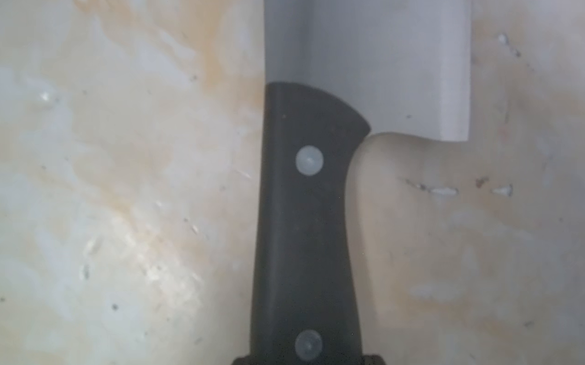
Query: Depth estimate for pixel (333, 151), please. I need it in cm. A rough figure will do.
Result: Maybe 9 centimeters.
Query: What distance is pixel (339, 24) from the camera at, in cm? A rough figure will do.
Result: 9 centimeters, roughly.
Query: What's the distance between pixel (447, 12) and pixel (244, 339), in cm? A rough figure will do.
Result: About 12 centimeters, straight-line.
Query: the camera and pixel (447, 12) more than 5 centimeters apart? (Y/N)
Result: Y.
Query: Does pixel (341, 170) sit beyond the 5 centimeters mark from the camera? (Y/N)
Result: Y.
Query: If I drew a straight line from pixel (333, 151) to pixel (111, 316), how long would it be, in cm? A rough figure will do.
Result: ~8 centimeters
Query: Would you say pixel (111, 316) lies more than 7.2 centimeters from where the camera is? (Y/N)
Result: Y.
